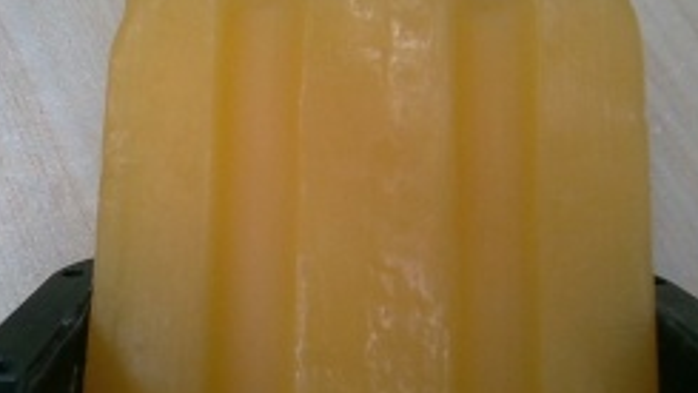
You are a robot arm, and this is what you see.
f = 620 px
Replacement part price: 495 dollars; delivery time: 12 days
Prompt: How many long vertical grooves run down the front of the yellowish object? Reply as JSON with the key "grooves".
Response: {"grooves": 2}

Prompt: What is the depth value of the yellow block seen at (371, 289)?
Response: Maybe 68 millimetres.

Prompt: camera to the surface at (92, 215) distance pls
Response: Somewhere near 106 millimetres.

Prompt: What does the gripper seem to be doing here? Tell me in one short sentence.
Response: It seems to be grasping or about to grasp a yellow-orange block.

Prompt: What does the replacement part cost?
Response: 495 dollars

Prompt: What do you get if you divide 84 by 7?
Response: 12

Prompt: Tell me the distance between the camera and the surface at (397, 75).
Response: About 75 millimetres from the camera.

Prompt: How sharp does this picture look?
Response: Slightly soft and low-resolution

